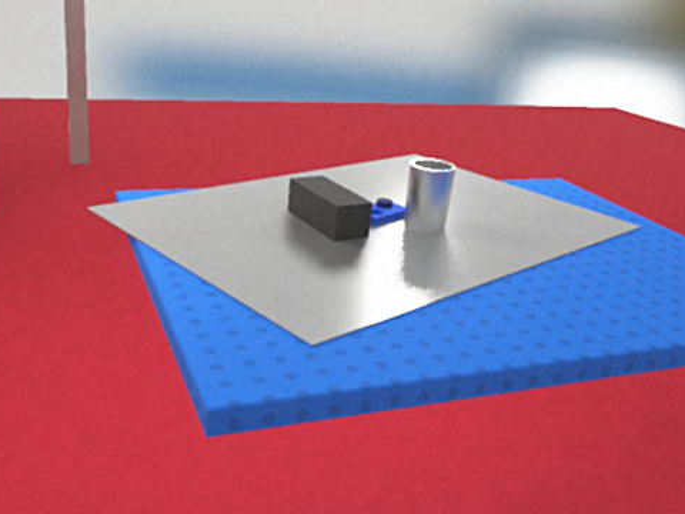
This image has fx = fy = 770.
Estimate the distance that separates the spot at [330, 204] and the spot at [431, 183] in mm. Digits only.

138

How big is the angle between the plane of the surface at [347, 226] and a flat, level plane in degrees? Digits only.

90

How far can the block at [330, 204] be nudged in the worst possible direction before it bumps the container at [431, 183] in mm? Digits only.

69

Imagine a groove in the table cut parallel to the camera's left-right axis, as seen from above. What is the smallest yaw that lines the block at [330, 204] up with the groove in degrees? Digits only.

58

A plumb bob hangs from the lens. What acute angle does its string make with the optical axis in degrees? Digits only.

68

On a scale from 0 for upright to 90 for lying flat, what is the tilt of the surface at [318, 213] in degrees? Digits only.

0

